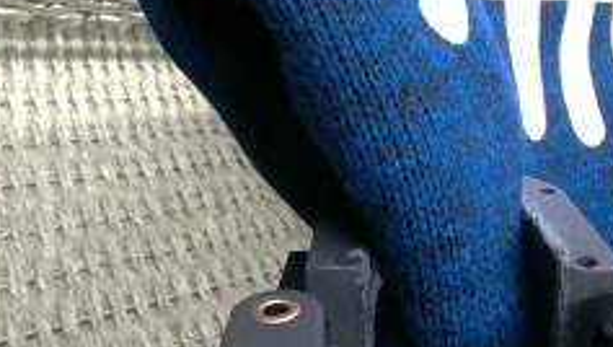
From the viewpoint of this photo, the surface at (322, 117) is 0.078 m away.
From the viewpoint of this photo, the surface at (492, 273) is 0.078 m away.
Checking the surface at (32, 53) against the surface at (316, 190), the farther from the camera turns out to be the surface at (32, 53).
Between the surface at (322, 117) and the surface at (316, 190), the distance is 0.030 m.
The range from the camera to the surface at (6, 195) is 0.292 m.
Given the surface at (440, 236) and the surface at (172, 97), the farther one from the lens is the surface at (172, 97).
The vector from the surface at (172, 97) to the surface at (440, 236) has a length of 0.313 m.
Straight-line distance, the surface at (6, 195) to the surface at (32, 53): 0.096 m.
